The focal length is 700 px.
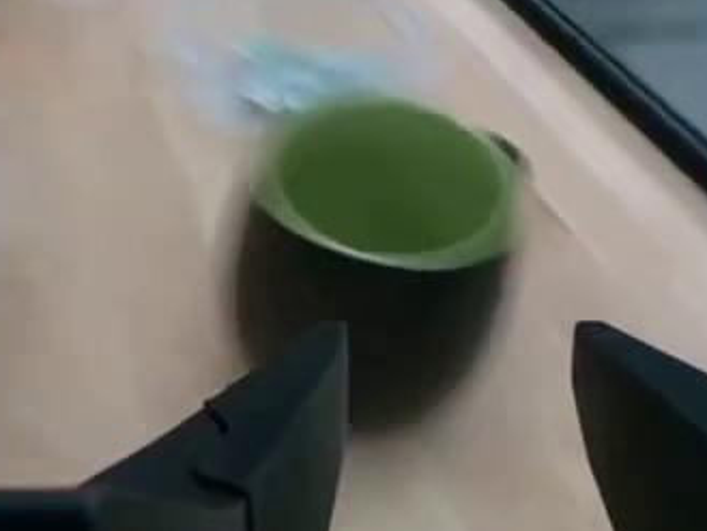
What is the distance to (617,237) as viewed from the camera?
1.240 feet

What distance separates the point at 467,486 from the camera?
0.873ft

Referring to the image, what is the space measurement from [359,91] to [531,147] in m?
0.111

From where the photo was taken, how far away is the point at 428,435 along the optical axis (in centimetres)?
27.8

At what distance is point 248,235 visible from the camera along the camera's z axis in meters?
0.216

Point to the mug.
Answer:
[387,237]

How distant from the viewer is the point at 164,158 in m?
0.360

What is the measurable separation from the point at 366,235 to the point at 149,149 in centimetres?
16.1

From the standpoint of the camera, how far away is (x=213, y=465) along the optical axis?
0.064 meters

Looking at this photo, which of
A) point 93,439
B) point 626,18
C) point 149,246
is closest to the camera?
point 93,439

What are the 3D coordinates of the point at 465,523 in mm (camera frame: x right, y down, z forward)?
(41, 93, 256)

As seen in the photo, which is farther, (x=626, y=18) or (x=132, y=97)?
(x=626, y=18)

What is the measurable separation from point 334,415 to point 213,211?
0.852 feet

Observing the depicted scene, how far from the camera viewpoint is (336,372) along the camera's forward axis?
92 millimetres

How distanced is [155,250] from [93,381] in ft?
0.231

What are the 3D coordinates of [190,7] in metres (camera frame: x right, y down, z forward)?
(-0.109, -0.173, 0.465)

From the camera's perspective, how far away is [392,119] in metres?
0.246

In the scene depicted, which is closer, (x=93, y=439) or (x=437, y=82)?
(x=93, y=439)
